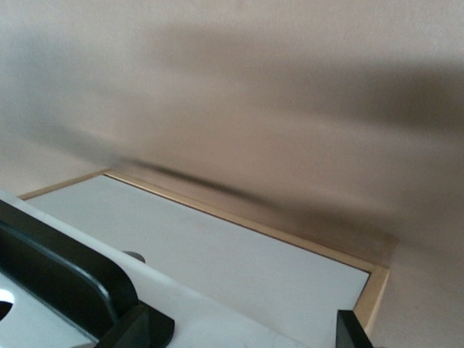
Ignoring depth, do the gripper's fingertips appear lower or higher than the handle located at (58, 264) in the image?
Lower.
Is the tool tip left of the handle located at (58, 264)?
No.
